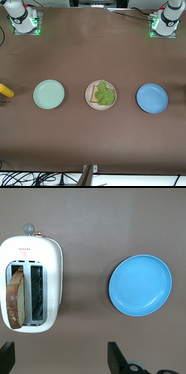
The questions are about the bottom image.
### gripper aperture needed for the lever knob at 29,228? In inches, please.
1.0 inches.

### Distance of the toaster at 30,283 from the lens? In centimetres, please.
34.6 centimetres.

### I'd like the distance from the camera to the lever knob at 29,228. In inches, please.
13.2 inches.

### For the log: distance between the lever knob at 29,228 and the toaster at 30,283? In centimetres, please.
12.0 centimetres.

